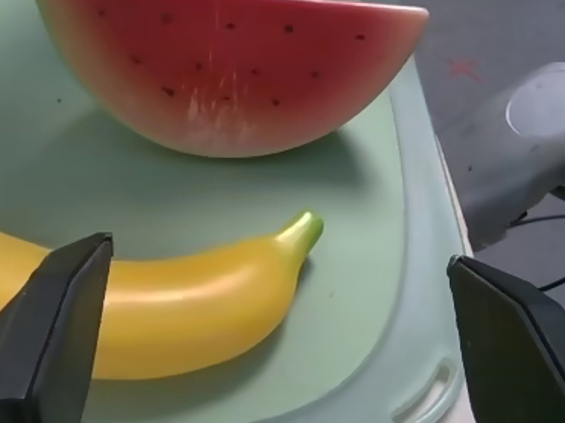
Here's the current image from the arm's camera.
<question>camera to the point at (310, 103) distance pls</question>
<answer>Roughly 21.9 centimetres from the viewpoint.</answer>
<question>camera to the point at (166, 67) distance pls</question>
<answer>Roughly 20.7 centimetres from the viewpoint.</answer>
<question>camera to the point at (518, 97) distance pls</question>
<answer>Roughly 50.0 centimetres from the viewpoint.</answer>
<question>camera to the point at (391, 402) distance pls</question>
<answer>Roughly 18.9 centimetres from the viewpoint.</answer>
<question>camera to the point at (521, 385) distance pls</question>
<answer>Roughly 9.7 centimetres from the viewpoint.</answer>
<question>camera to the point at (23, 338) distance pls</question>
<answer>Roughly 8.4 centimetres from the viewpoint.</answer>
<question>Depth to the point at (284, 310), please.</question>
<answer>The depth is 18.7 centimetres.</answer>
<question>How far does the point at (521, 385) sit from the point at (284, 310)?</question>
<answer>~9.7 centimetres</answer>
